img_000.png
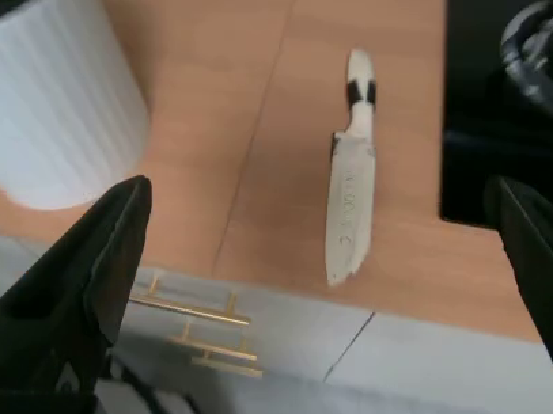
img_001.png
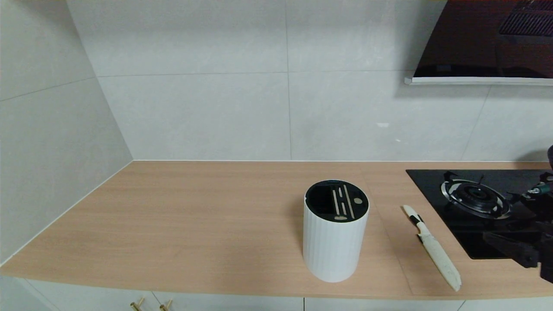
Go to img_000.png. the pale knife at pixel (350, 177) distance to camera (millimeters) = 427
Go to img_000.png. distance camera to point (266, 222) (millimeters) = 421
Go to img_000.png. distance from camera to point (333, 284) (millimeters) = 390
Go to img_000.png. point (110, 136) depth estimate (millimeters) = 387
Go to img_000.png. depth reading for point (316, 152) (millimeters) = 456
